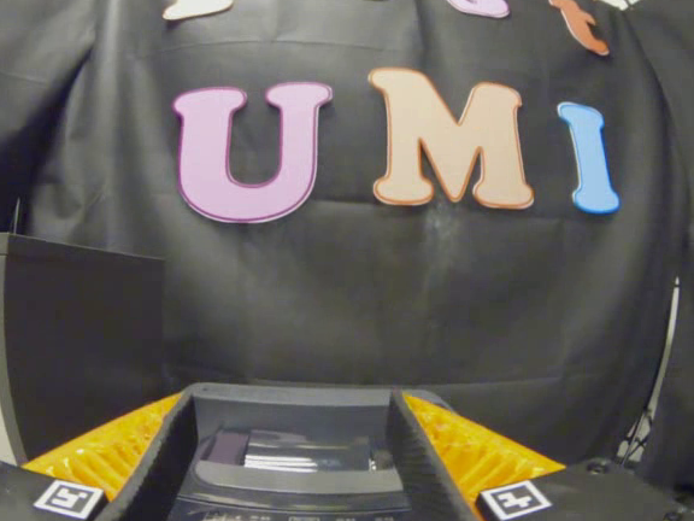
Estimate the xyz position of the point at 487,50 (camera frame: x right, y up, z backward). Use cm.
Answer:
(33.3, 53.7, -73.5)

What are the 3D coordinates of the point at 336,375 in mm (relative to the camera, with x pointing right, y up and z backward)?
(-15, -238, -686)

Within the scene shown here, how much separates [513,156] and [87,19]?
42.17 inches

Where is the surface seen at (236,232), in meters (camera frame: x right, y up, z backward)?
(-0.197, 0.058, -0.685)

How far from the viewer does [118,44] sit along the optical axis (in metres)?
0.670

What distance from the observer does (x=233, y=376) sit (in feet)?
2.227

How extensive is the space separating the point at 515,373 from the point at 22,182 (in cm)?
111.8

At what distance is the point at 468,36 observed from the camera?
73.2cm

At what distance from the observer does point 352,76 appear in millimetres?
690

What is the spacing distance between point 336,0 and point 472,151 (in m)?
0.506

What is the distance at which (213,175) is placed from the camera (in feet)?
2.220

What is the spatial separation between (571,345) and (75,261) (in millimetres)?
855

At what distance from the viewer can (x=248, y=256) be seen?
68.7 centimetres

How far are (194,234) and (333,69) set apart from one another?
0.453m

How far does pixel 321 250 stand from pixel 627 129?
0.858 meters

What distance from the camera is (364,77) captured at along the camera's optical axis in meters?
0.691

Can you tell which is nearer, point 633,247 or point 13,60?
point 13,60

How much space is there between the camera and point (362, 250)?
0.687 m

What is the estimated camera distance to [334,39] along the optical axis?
0.696m
